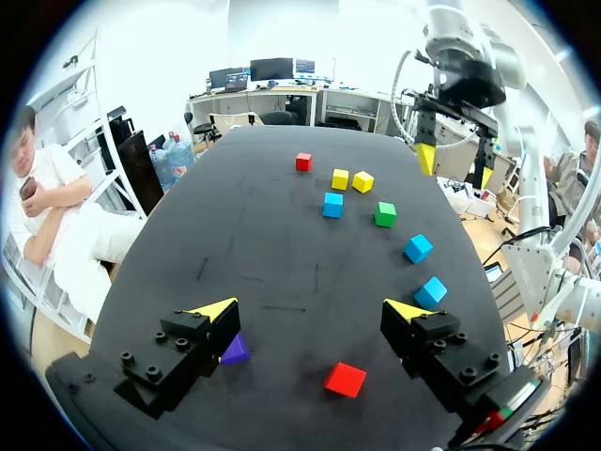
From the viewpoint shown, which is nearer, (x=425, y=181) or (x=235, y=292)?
(x=235, y=292)

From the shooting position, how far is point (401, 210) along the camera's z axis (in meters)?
0.37

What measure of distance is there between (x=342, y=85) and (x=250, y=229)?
8.818 feet

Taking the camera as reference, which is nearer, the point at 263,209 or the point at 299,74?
the point at 263,209

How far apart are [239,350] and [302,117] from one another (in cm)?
249.9

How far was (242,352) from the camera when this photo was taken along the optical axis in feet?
0.52

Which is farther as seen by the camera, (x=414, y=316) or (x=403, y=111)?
(x=403, y=111)

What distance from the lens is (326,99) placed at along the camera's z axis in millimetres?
2243

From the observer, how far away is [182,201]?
0.35m

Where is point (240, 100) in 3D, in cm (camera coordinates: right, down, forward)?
(-107.4, -202.8, 246.8)

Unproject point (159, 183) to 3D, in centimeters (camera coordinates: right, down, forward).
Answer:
(-142.6, -43.9, 143.9)

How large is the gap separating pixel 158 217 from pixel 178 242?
0.11m

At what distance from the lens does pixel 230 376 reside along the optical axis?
6.28 inches

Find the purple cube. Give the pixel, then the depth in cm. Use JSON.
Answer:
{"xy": [236, 350], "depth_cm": 15.9}

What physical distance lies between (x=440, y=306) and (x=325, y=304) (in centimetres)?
17.2

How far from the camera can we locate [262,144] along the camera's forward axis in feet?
1.80

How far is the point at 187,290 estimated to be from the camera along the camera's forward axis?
225 mm

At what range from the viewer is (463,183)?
1600 mm
